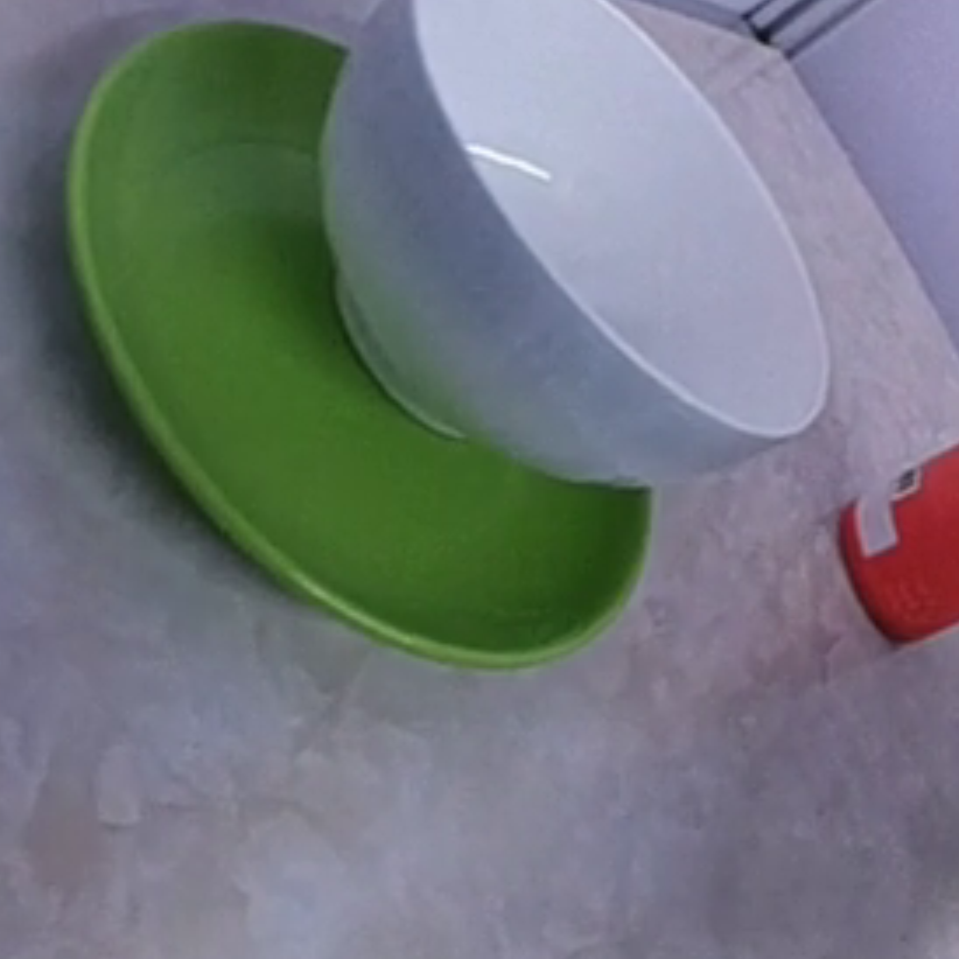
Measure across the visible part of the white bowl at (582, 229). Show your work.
Real size ≈ 10.3 cm
Edge pixels: (358, 35), (745, 459)
Apparent size = √((745 - 358)² + (459 - 35)²) = 574 px
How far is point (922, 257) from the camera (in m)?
0.66
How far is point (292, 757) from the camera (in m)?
0.20
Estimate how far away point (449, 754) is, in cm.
22.8
